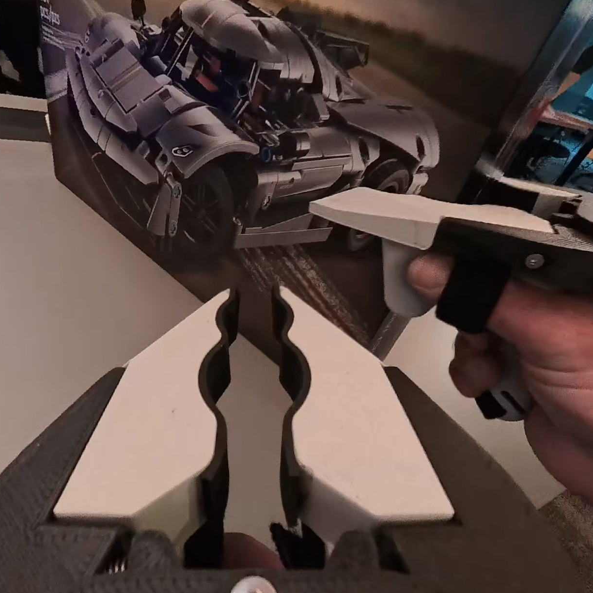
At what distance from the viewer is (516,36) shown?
0.152 meters

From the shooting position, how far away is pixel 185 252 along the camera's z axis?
0.305 metres

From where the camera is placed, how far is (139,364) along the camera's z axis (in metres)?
0.091

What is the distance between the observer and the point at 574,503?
121.3cm

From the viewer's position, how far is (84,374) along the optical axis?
226 mm

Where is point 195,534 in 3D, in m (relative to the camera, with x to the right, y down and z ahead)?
(-0.049, 0.115, 0.171)

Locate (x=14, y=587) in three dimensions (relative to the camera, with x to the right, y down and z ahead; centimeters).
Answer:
(-3.9, 4.1, 4.6)

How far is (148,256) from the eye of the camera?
34.6cm

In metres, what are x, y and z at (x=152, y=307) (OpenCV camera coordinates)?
(-0.115, 0.011, 0.296)

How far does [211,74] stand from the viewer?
23.6cm

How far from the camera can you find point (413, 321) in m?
0.399

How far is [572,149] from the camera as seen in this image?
4.596 m
